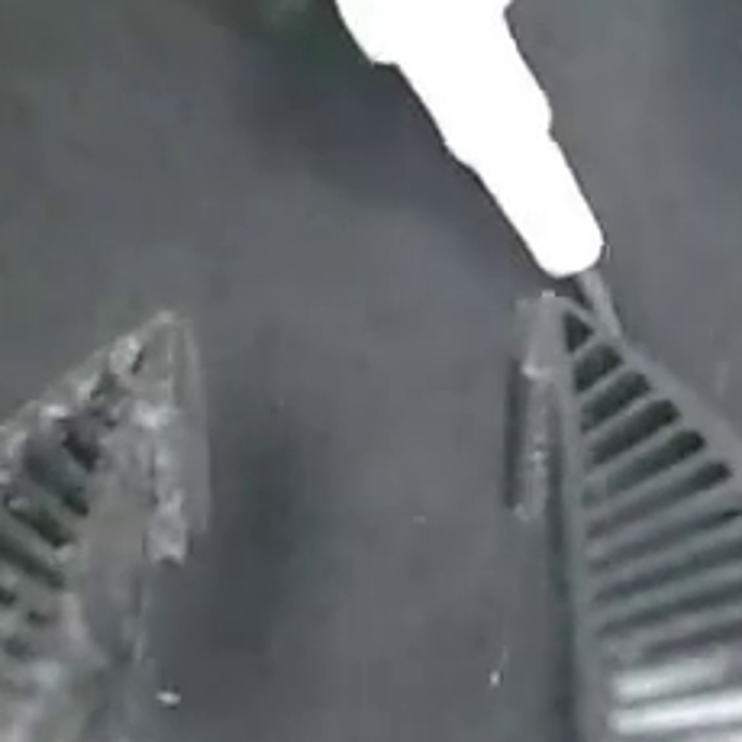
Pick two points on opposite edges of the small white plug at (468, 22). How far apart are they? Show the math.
Actual size ≈ 1.5 cm
Edge pixels: (386, 63), (513, 0)
Size in the image = √((513 - 386)² + (63 - 0)²) = 142 px
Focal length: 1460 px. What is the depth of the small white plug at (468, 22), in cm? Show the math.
Depth = focal length · actual size / size in the image = 1460 · 1.5 / 142 = 15.4 cm
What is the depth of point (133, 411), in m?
0.12
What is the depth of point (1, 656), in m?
0.09
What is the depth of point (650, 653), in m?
0.09
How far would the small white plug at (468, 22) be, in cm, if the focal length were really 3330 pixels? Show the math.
Depth = focal length · actual size / size in the image = 3330 · 1.5 / 142 = 35.2 cm
